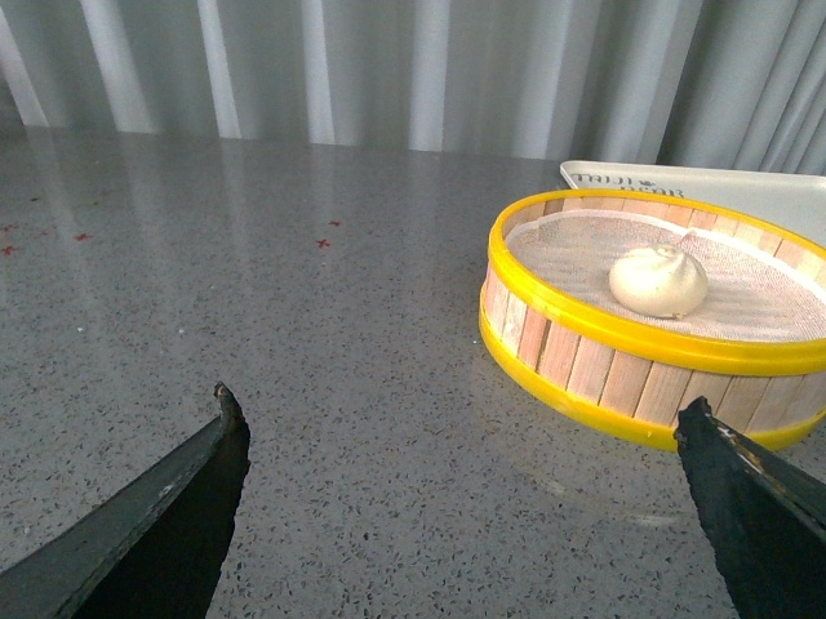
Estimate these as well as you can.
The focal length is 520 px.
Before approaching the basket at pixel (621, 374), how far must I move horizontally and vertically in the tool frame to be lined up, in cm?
9.3 centimetres to the right, 8.0 centimetres down
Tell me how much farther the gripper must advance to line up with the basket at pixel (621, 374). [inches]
4.9 inches
